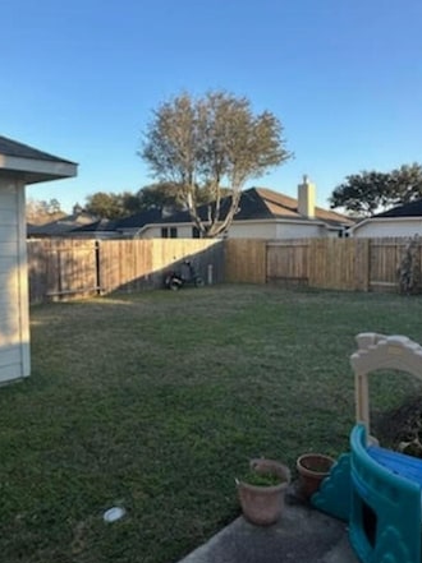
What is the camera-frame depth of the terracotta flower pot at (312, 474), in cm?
260.0
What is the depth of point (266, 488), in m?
2.32
